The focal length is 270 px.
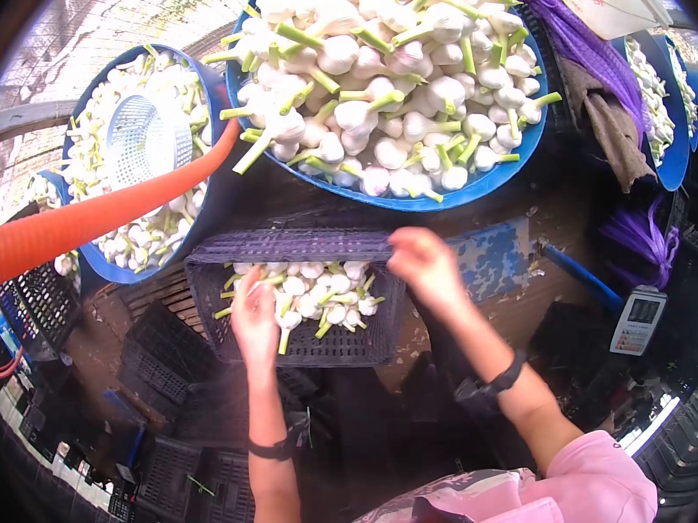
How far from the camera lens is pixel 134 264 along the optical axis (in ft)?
1.789

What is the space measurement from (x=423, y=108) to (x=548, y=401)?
521 mm

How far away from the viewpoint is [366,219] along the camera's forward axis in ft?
2.527

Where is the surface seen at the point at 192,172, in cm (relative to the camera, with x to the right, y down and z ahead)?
(-17.0, -9.7, 24.4)

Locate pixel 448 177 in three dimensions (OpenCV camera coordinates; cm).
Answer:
(19.3, -16.5, 48.0)

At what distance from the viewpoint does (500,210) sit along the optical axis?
1267 millimetres

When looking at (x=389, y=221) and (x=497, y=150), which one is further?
(x=389, y=221)

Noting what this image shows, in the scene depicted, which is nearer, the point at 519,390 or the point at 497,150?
the point at 519,390

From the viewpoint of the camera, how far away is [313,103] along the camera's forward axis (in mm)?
403

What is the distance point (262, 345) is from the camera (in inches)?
12.20

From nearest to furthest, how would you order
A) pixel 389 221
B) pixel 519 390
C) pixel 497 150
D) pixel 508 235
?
pixel 519 390 < pixel 497 150 < pixel 389 221 < pixel 508 235

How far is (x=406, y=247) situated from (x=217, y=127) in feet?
1.270

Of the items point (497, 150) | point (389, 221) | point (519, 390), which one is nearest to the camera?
point (519, 390)

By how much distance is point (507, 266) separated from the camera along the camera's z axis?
91.8 centimetres

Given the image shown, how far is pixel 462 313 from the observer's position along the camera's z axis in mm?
307

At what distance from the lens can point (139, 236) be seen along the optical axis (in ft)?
1.678

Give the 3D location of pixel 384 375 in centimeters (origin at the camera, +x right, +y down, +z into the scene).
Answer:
(16.7, 54.5, 119.5)

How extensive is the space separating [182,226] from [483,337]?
0.597 metres

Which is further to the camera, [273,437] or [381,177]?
[381,177]

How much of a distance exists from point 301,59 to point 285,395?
3.260 feet

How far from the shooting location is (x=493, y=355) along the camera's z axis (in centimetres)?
29.8

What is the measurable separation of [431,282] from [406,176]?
258mm

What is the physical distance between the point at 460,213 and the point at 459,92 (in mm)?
638
